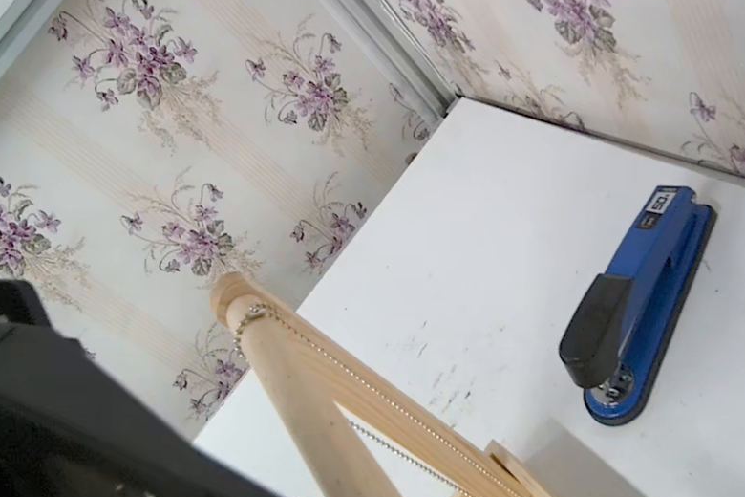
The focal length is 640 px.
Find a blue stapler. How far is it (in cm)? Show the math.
Position in the image: (620, 329)
Endpoints: (588, 410), (674, 185)
Size in the image = √((674 − 588)² + (410 − 185)²) = 241 px
Real size ≈ 15.0 cm
Depth = focal length × real size ÷ size in the image = 640 × 15.0 ÷ 241 = 39.8 cm
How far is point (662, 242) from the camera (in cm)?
41.4
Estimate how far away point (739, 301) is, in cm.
39.7
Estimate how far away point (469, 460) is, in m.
0.39
